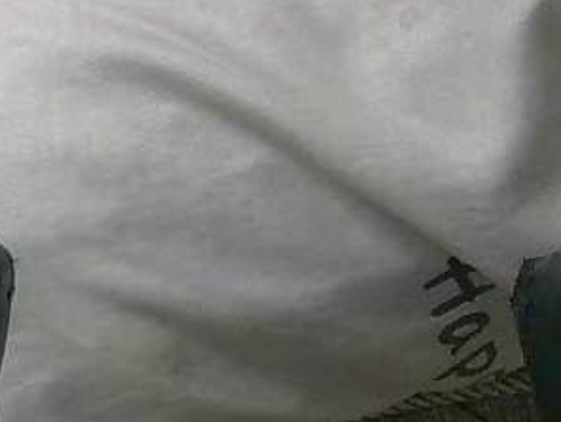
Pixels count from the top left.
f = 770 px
Prompt: How far is the surface at x=143, y=80 from me, looking through this camera? (in cm)
Response: 19.0 cm

Prompt: Determine whether the surface at x=107, y=33 is positioned at a distance of less than 10 cm from the camera. Yes or no?
Response: no

Prompt: The surface at x=255, y=297 is how far from the camera? (in cm)
Response: 19.9 cm

Prompt: Please report the distance between the lens and the surface at x=299, y=210. (in cm)
Response: 19.3 cm

Prompt: what is distance of the surface at x=35, y=227 to the camera
(in cm)
Response: 19.0 cm

Prompt: Any idea how far the surface at x=143, y=80 is from the surface at x=451, y=84? (in cm)
Response: 7.3 cm

Prompt: Need depth of the surface at x=451, y=84 from the camera. (in cm)
Response: 18.3 cm

